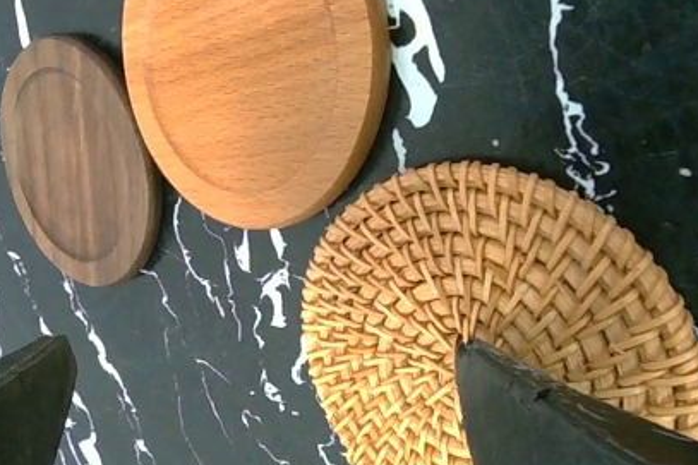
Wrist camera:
To reach the woven coaster at (460, 251), the hand has to go right.
From the lens, the woven coaster at (460, 251) is about 14.4 cm away.
